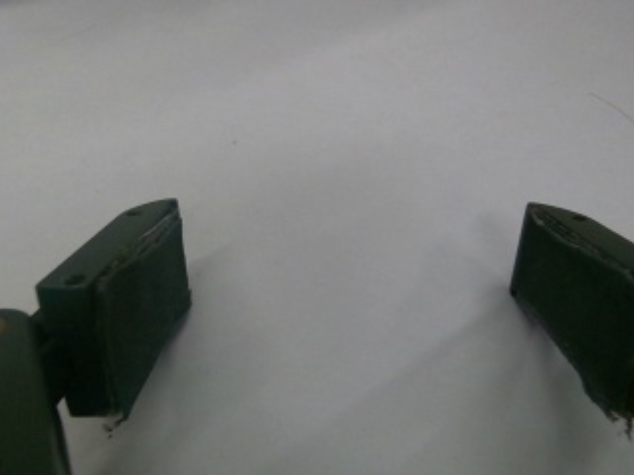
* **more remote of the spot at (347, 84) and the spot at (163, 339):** The spot at (347, 84)
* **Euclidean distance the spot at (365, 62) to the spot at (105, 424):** 14 cm
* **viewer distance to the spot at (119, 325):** 7 cm
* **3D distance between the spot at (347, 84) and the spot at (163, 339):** 11 cm
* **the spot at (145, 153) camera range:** 13 cm
